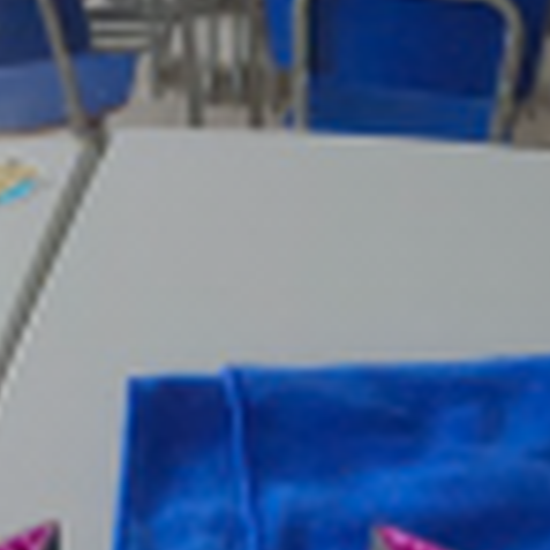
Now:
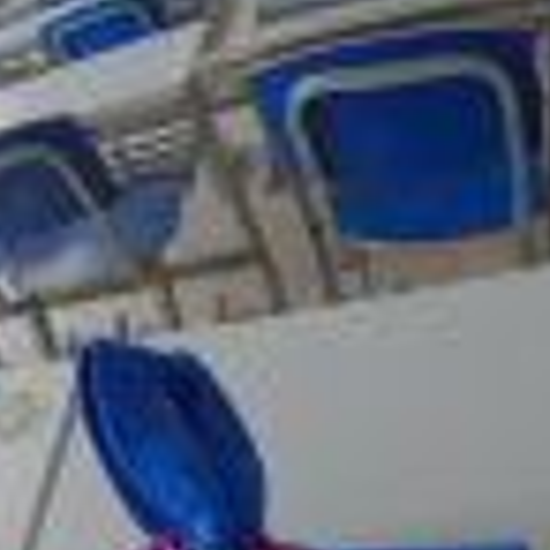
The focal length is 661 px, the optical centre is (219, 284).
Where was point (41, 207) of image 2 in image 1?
[3, 38]
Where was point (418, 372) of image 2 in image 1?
[474, 206]
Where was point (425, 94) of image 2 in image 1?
[435, 11]
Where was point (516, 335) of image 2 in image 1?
out of view
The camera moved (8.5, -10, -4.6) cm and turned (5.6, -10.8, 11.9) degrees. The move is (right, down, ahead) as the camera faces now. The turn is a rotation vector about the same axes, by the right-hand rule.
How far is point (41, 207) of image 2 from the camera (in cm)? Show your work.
In image 1: (3, 38)
Lens distortion: too large to triangulate
Depth by eye: about 107.8 cm
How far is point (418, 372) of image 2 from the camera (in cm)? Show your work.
In image 1: (474, 206)
Lens distortion: too large to triangulate
Depth by eye: about 37.7 cm
